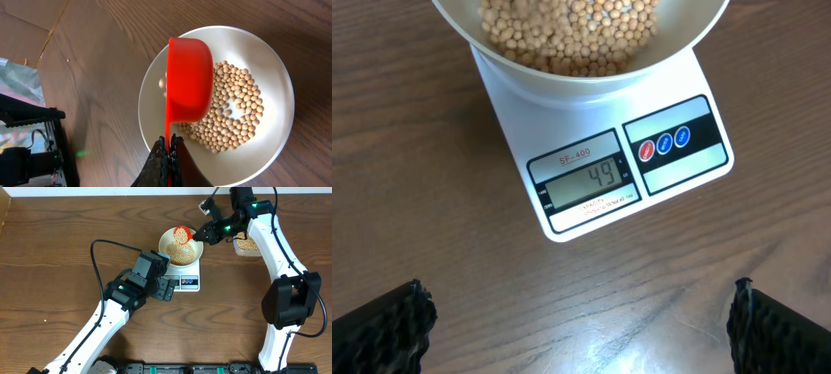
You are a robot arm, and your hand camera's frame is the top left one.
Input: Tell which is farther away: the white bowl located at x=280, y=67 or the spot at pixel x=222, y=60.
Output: spot at pixel x=222, y=60
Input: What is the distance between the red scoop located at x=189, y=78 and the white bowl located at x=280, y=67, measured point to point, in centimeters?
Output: 9.5
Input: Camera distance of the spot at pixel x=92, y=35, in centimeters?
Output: 53.8
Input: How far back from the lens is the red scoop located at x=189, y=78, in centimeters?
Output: 9.2
